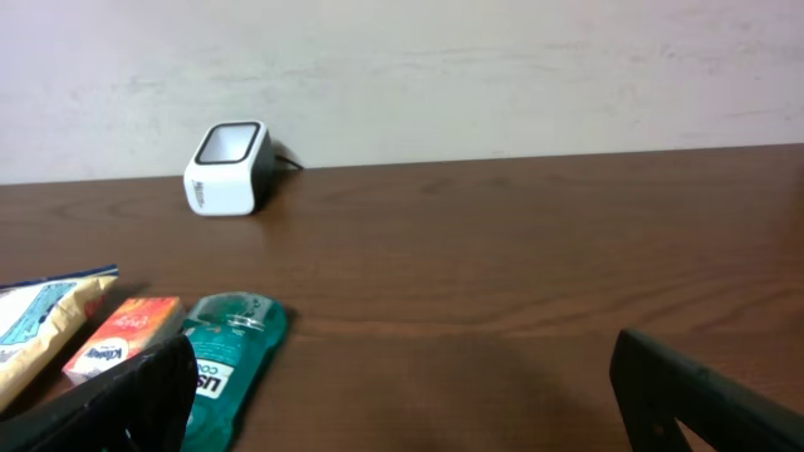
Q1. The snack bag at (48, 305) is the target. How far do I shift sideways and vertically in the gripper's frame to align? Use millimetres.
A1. Left: 280 millimetres, then down: 121 millimetres

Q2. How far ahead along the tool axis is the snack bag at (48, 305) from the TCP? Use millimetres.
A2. 191 millimetres

